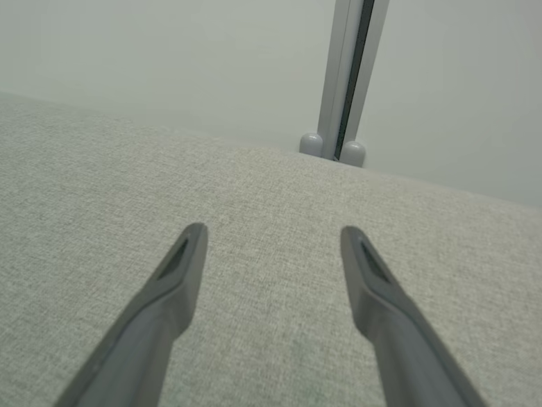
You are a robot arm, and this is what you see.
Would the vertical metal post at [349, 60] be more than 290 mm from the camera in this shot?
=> yes
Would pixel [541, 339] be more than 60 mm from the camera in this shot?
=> yes
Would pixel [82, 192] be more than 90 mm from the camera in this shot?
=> yes
